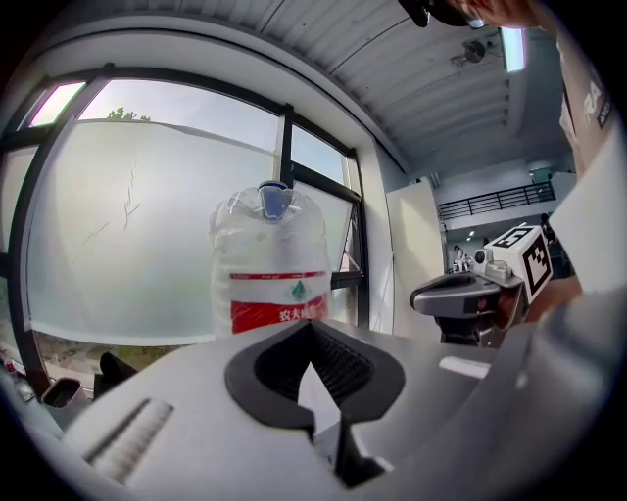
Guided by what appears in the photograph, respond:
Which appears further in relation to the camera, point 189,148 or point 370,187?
point 370,187

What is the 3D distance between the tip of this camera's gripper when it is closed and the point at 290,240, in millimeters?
146

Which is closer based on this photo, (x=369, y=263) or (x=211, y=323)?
(x=211, y=323)

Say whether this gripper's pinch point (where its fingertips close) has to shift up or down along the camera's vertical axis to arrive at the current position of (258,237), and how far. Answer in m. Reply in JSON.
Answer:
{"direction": "up", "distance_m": 0.072}

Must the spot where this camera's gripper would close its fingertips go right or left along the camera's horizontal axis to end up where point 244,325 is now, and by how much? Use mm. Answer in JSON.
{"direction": "left", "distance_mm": 110}

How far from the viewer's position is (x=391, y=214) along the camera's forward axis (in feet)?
4.161

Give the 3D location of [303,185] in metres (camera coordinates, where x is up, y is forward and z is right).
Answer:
(0.521, 1.135, -0.071)

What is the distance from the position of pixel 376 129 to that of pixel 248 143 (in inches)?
57.86

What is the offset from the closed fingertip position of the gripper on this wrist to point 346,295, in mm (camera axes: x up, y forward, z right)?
(-446, 1448, 369)

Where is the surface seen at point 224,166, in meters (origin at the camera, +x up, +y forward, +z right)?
(0.515, 0.768, -0.539)

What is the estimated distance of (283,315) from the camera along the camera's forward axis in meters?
0.209

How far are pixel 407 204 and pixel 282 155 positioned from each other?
3.619 ft

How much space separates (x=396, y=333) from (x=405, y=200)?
3.958 ft

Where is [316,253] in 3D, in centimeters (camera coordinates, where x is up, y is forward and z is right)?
(-0.8, 26.7, 0.9)

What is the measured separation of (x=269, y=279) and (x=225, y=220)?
12.6 cm

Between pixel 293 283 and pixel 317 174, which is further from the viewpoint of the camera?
pixel 317 174

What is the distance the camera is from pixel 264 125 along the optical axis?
0.968 metres

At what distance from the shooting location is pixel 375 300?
52.06 inches

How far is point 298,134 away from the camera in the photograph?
1.192 metres

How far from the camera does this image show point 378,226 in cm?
135.8

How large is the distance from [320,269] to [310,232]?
72mm

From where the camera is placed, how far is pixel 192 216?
649 mm

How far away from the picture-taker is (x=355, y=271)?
1327 millimetres

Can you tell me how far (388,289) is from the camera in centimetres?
123.4

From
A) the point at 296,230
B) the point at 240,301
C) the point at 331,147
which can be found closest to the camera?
the point at 240,301

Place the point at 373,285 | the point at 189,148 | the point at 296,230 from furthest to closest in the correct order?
the point at 373,285 → the point at 189,148 → the point at 296,230

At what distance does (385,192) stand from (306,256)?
1.447m
